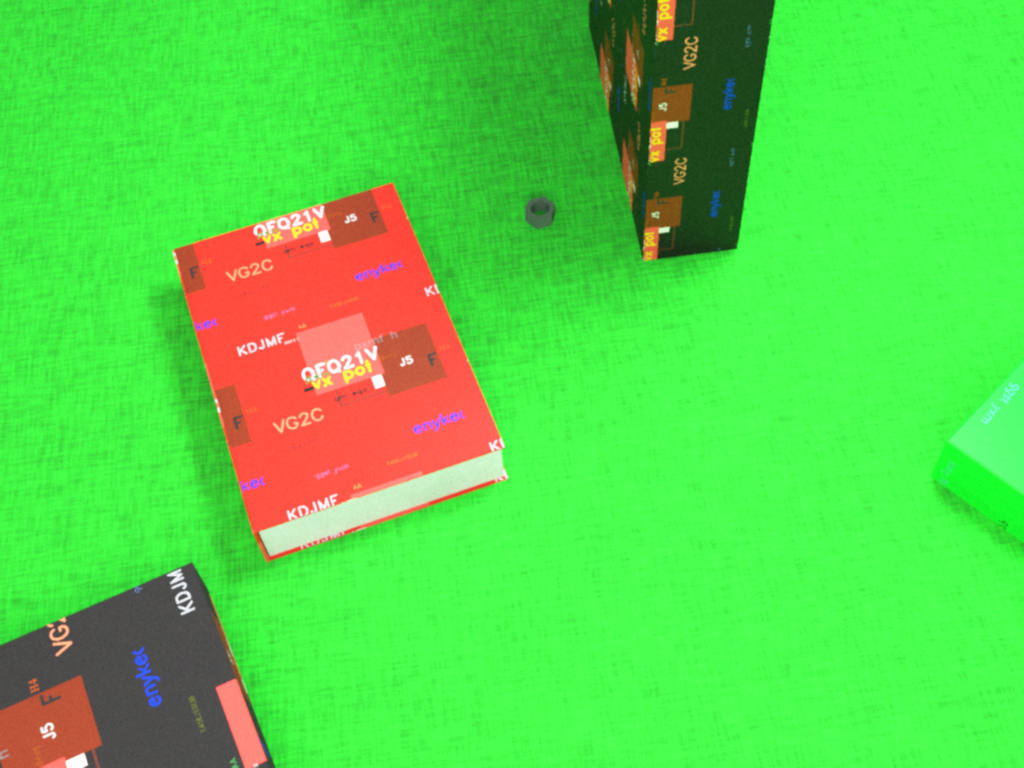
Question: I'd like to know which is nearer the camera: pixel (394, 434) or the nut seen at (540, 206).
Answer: pixel (394, 434)

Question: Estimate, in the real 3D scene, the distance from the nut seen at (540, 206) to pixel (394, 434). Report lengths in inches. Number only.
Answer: 7.4

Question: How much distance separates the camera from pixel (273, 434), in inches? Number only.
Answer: 25.8

